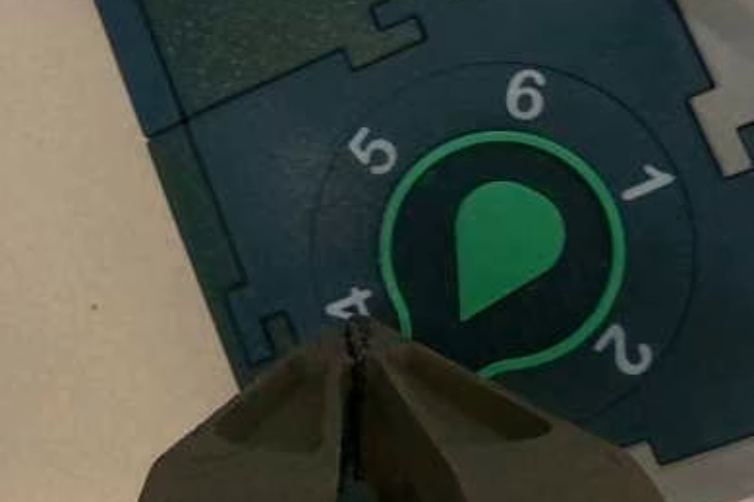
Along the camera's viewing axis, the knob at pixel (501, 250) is 14.0 centimeters out.
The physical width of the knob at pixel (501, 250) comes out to 4.1 centimeters.
